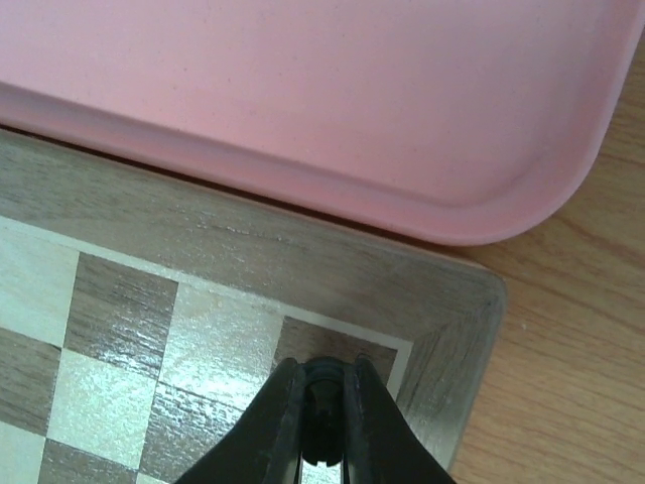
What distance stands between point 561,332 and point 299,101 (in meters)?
0.106

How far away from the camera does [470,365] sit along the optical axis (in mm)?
100

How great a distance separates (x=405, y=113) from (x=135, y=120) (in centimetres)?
8.4

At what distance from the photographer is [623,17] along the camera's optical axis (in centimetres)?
10.2

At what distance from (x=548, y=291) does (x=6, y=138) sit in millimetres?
164

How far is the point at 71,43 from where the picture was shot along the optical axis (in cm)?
12.5

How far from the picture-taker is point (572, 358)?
120mm

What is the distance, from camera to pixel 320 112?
0.118 metres

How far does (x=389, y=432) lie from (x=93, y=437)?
0.333 ft

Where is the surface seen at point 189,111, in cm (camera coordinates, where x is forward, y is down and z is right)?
(12.3, -4.1, -4.2)

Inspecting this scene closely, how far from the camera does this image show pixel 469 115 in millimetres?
113

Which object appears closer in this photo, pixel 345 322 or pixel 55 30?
pixel 345 322

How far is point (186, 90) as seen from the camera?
0.122m

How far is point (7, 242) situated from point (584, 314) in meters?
0.171

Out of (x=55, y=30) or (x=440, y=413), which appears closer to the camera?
(x=440, y=413)

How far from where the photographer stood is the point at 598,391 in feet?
0.393

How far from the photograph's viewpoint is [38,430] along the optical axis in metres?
0.118

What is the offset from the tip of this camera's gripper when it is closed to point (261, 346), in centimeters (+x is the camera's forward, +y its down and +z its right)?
(1.1, -0.6, -1.8)

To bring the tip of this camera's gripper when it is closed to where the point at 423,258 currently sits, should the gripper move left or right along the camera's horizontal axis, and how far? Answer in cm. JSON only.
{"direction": "right", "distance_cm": 2.4}

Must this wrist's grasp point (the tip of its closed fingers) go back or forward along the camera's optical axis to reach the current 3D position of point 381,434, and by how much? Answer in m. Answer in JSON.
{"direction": "back", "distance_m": 0.037}

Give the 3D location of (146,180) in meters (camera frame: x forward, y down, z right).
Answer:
(0.106, -0.016, -0.048)

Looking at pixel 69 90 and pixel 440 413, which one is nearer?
pixel 440 413

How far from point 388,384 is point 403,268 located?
31 mm

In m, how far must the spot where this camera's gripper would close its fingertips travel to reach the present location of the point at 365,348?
0.014

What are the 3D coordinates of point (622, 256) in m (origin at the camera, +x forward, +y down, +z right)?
(0.114, 0.004, 0.088)
